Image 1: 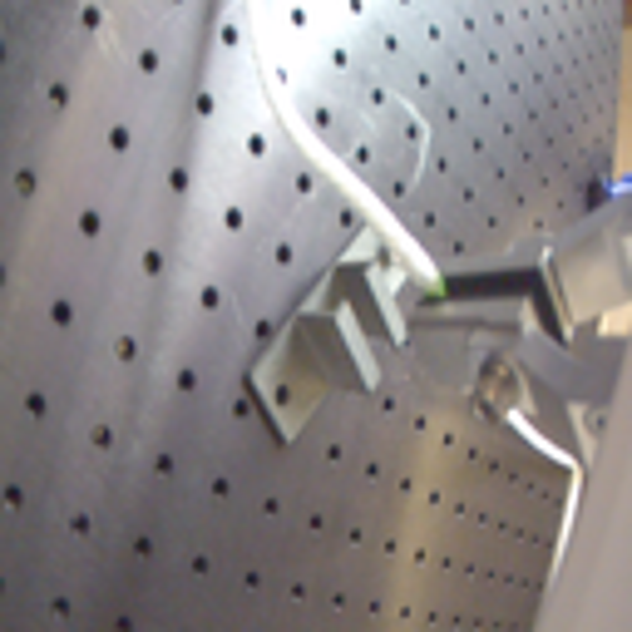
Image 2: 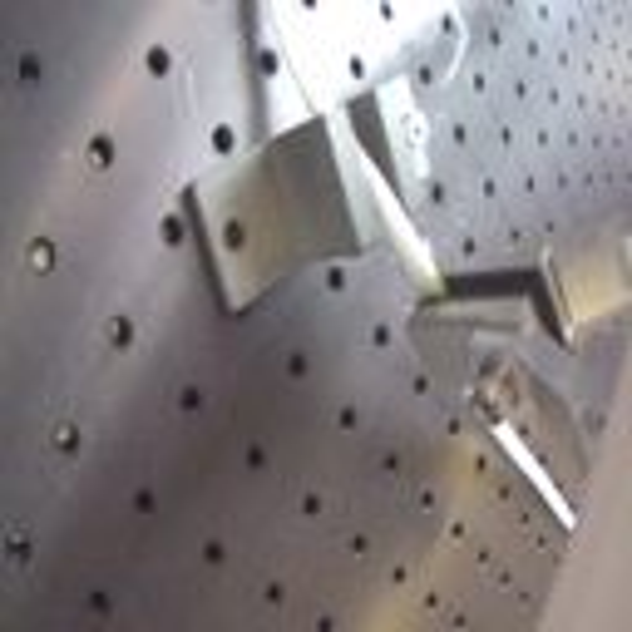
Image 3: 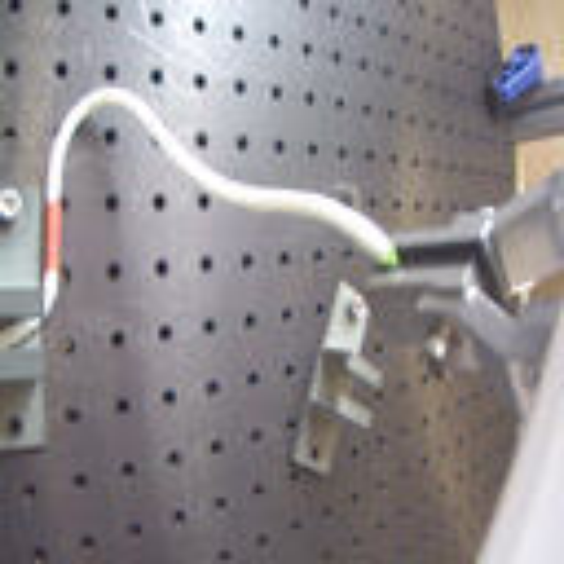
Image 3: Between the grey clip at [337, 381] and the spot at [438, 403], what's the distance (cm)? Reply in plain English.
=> I'd say 11.6 cm.
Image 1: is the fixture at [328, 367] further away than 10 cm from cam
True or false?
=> true
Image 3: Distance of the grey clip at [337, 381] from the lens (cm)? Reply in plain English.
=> About 28.7 cm from the camera.
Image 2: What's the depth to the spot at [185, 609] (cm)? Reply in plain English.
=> It's about 14.0 cm away.
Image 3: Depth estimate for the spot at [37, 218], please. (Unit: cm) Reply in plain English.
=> Somewhere near 18.5 cm.
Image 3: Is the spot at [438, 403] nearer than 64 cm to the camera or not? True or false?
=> true
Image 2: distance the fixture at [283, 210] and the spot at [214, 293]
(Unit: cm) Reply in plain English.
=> Estimated: 2.8 cm.
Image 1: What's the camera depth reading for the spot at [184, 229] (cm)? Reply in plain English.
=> Maybe 18.6 cm.
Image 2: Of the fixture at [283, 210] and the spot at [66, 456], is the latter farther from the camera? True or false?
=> false
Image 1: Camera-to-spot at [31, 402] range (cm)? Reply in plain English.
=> 17.6 cm from the camera.
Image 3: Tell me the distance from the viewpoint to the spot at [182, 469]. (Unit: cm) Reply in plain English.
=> I'd estimate 23.3 cm.
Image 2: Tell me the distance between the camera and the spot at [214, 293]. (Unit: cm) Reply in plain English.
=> It's roughly 14.3 cm from the lens.
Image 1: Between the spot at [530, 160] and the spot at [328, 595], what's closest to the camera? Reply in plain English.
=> Pretty sure it's the spot at [328, 595].
